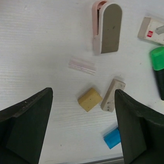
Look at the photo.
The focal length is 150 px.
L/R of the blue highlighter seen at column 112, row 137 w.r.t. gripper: right
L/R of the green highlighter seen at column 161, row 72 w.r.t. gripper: right
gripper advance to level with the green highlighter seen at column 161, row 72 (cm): 7.8
